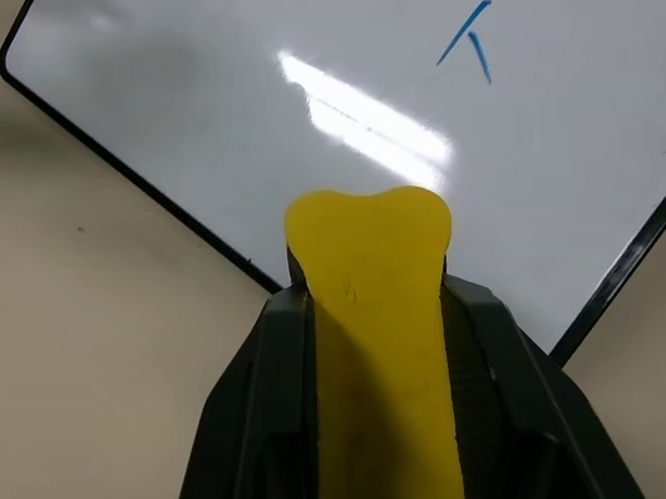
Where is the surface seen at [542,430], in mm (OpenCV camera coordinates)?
(26, 22, 61)

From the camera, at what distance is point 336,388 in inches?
3.31

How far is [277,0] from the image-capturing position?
16.2cm

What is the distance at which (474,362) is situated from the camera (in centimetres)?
7.3

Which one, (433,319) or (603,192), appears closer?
(433,319)

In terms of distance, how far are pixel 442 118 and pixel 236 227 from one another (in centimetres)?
7.3

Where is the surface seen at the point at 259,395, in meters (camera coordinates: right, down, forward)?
(-0.010, 0.019, 0.064)

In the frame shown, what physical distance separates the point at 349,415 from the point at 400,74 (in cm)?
10.5

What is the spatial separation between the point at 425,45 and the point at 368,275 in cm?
8.5

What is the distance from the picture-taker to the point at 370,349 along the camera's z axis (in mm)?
87

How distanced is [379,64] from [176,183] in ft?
0.260

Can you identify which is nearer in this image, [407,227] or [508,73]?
[407,227]

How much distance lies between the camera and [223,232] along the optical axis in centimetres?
16.4

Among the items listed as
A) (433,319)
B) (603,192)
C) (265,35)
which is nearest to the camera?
(433,319)

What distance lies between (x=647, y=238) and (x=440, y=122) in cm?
6.2

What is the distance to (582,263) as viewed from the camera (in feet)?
0.420

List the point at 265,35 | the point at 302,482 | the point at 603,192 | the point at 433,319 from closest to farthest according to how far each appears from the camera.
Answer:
1. the point at 302,482
2. the point at 433,319
3. the point at 603,192
4. the point at 265,35

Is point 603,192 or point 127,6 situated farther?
point 127,6

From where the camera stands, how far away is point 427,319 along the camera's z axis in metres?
0.089

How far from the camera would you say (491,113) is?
5.45 inches

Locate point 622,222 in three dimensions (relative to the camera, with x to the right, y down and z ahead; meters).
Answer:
(0.074, -0.007, 0.126)

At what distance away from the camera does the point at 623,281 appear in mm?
127

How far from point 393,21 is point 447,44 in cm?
1.8
